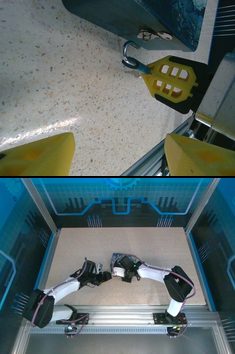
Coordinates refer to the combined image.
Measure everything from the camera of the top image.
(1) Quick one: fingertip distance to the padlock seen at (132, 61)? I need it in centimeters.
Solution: Looks like 7.8 centimeters.
